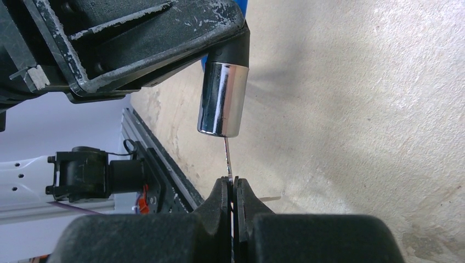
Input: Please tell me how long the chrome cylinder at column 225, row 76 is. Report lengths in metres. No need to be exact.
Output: 0.04
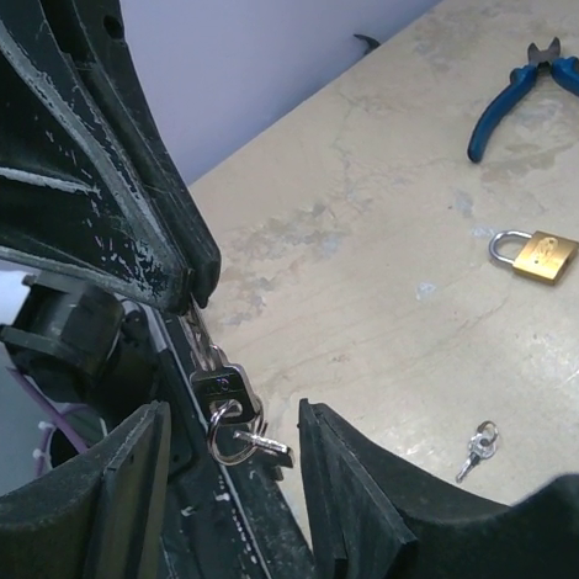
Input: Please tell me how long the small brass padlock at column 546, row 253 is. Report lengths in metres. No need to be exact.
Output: 0.06
